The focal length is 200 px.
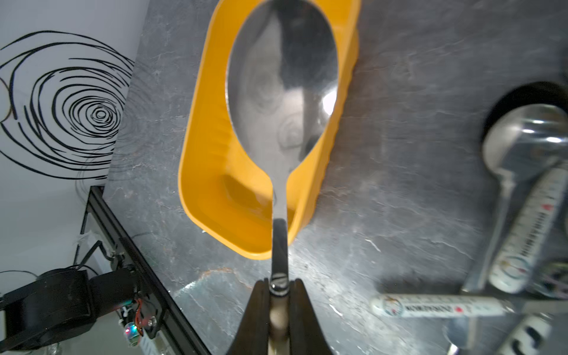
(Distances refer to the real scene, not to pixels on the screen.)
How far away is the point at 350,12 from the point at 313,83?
0.275ft

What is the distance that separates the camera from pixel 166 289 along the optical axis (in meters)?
0.355

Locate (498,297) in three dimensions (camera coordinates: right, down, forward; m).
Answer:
(0.159, 0.081, 0.143)

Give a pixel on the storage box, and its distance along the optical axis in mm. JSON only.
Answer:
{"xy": [199, 184], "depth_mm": 254}

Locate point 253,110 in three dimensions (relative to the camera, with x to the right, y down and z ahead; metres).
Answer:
(-0.013, -0.031, 0.100)

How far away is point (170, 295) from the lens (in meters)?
0.343

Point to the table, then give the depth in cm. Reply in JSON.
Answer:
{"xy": [399, 153], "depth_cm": 17.9}

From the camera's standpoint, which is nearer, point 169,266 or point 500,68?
point 500,68

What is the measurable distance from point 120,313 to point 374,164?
0.496 m

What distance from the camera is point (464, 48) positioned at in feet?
0.522

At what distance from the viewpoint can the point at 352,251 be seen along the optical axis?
195mm

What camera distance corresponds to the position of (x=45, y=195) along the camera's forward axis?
48.2 centimetres

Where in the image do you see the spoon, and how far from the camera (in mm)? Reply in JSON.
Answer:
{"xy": [282, 76], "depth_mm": 98}

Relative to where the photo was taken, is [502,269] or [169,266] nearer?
[502,269]

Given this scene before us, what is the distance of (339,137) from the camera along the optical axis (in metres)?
0.207

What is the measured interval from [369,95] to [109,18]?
59.2 cm

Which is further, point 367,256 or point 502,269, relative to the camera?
point 367,256

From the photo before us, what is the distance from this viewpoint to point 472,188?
0.153 meters

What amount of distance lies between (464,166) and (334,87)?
13.5cm

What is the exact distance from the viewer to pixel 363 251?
0.624 feet
